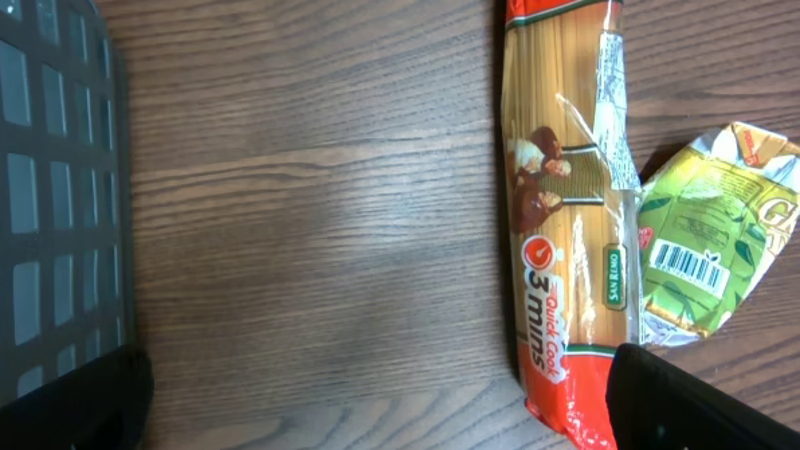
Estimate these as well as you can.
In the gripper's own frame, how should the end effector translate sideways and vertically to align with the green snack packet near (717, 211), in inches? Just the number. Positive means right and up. (+7.4, -1.2)
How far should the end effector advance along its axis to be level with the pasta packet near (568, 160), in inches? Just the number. 5.6
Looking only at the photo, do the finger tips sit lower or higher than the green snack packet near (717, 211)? lower
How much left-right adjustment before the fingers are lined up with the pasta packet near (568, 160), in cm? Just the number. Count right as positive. +10.2
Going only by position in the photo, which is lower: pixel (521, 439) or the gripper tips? pixel (521, 439)
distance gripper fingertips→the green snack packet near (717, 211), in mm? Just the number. 237
